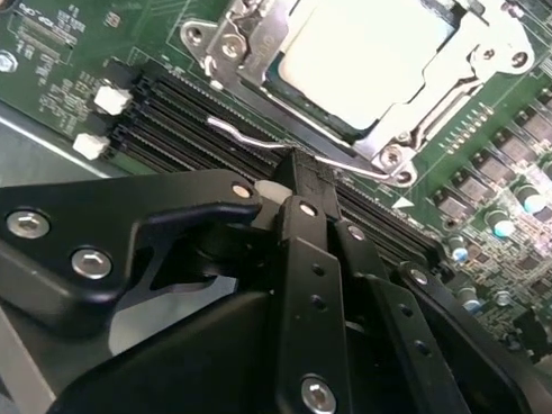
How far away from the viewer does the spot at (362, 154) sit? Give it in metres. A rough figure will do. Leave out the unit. 0.17
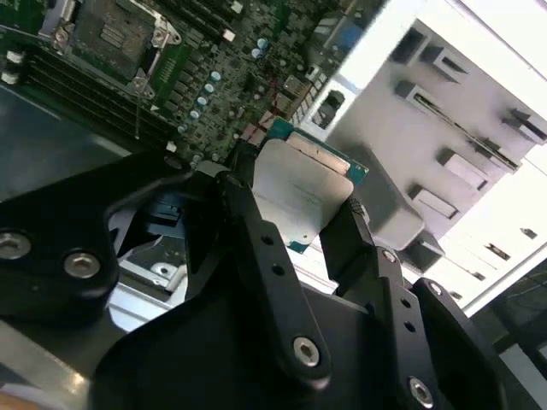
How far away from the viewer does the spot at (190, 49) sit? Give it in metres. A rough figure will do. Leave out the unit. 0.30
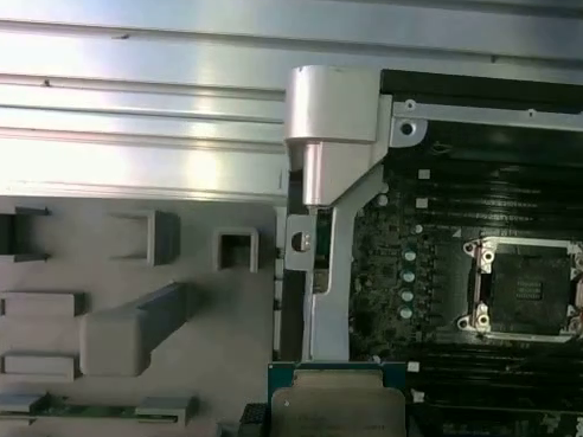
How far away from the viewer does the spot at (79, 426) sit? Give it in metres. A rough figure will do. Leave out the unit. 0.35
